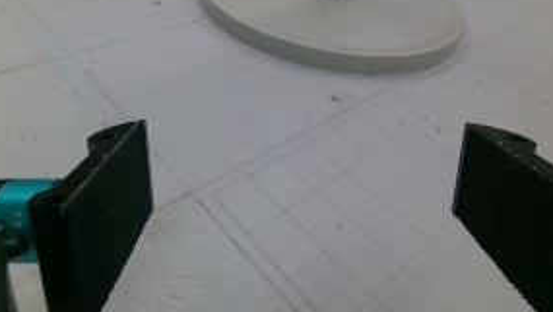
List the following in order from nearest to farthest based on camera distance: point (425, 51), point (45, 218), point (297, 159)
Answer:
1. point (45, 218)
2. point (297, 159)
3. point (425, 51)

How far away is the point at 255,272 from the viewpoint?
158 millimetres

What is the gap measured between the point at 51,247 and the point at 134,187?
0.091ft

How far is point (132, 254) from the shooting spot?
0.511 feet

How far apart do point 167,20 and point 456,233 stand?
8.92 inches

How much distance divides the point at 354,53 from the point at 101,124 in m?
0.157

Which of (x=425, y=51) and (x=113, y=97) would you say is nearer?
(x=113, y=97)

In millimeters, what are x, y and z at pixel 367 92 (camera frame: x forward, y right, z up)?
(258, 56, 40)

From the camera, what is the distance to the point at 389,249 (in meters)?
0.175

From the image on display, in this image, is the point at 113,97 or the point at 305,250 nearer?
the point at 305,250

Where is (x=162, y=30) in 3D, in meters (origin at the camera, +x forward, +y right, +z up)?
(0.280, -0.078, 0.086)

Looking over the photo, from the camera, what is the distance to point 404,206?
0.193 metres

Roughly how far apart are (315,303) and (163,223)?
0.065 meters

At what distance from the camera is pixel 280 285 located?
0.512 ft

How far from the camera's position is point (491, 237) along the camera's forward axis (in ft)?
0.302

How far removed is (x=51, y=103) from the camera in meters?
0.210

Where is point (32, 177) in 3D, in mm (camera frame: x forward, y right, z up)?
(174, -103, -9)

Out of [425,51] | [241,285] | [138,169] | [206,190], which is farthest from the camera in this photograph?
[425,51]

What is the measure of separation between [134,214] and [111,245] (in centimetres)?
1.3

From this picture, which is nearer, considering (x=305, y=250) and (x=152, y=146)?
(x=305, y=250)

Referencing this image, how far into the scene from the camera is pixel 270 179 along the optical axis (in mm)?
194

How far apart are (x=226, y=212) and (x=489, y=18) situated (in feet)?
1.062

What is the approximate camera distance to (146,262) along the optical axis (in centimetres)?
15.5
